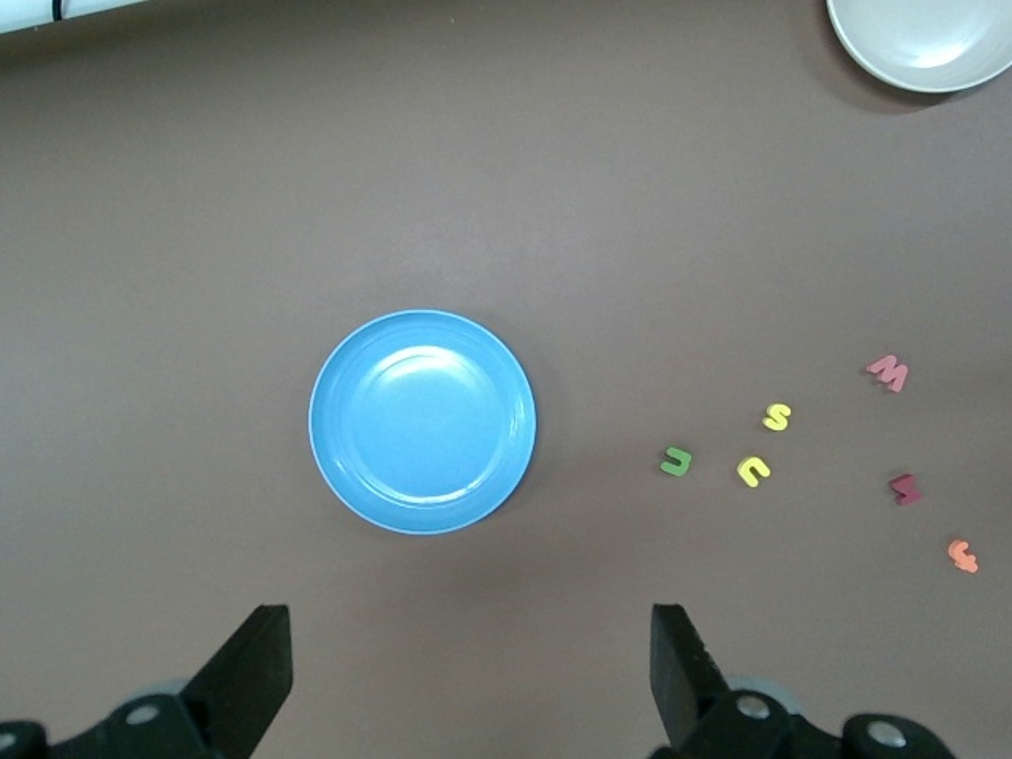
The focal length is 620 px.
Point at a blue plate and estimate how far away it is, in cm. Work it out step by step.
Pixel: (421, 419)
Opposite edges: (309, 422), (536, 422)
Size in the image = 536 - 309 = 227 px
Actual size ~ 19.9 cm
Distance from the camera = focal length * actual size / size in the image = 620 * 19.9 / 227 = 54.4 cm
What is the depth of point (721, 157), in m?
0.55
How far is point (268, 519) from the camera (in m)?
0.56
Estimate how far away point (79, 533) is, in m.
0.56
